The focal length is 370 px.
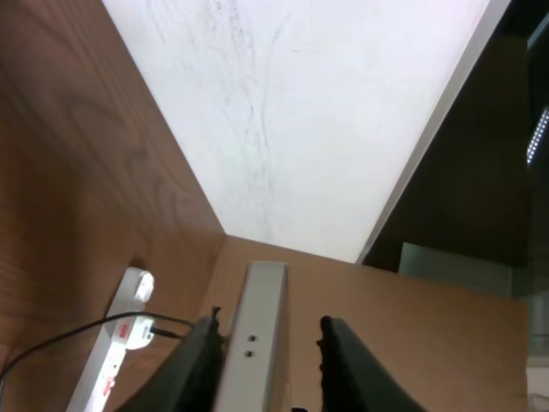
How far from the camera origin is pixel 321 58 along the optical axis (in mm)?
370

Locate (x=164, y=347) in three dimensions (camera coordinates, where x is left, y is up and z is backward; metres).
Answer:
(0.225, -0.289, -0.763)

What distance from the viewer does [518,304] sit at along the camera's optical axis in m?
0.837

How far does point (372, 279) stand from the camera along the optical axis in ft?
3.006

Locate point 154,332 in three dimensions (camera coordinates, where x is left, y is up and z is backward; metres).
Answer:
(0.169, -0.179, -0.528)

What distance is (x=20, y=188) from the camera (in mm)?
334

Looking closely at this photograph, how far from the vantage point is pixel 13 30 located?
29.4 cm

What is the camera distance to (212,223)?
2.920 ft

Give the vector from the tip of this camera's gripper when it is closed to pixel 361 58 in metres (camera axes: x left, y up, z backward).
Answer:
(-0.083, 0.176, -0.262)

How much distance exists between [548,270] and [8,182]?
3.477 meters

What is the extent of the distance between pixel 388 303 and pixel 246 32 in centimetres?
72.5

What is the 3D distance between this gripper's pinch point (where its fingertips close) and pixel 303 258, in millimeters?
879

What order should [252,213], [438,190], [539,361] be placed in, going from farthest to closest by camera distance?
[539,361]
[438,190]
[252,213]

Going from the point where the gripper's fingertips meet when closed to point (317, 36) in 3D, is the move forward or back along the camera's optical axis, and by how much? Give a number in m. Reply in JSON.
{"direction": "forward", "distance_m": 0.252}

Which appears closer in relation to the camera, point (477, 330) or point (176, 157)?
point (176, 157)

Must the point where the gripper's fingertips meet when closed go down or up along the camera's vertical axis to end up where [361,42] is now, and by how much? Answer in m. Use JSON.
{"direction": "up", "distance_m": 0.184}

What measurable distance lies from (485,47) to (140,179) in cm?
44.4

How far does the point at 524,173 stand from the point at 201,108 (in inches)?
36.57

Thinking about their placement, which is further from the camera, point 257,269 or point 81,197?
point 81,197

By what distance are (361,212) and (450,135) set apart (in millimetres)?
583

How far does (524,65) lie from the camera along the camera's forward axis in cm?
120.4

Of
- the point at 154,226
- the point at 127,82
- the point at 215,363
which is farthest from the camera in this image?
the point at 154,226

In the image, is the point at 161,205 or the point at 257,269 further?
the point at 161,205

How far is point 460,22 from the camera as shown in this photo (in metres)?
0.298

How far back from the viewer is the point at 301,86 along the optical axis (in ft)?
1.360

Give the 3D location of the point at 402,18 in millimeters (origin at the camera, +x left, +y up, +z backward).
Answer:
(-107, 157, -307)

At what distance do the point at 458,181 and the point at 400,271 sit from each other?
0.299 m
